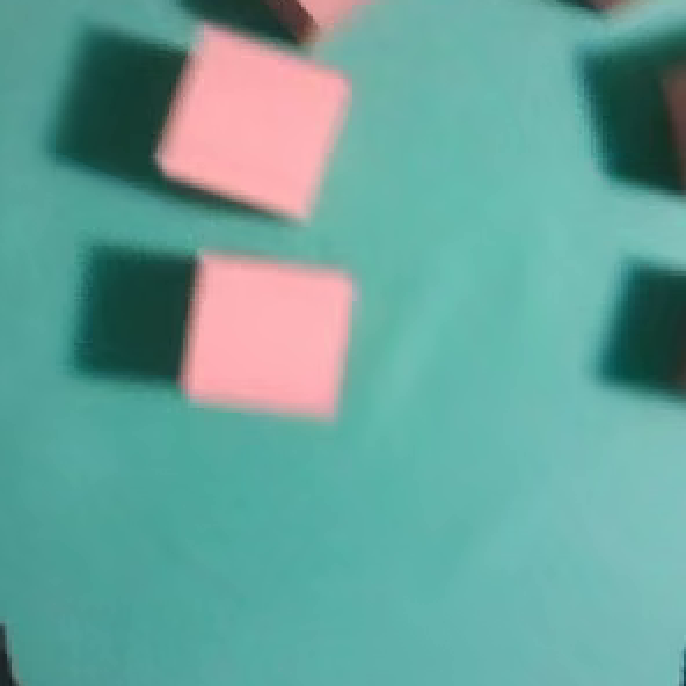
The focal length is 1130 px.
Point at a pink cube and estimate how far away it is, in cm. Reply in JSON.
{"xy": [267, 320], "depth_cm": 22.6}
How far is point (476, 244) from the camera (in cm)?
25.9
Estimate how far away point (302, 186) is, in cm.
22.2
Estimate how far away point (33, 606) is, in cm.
25.4
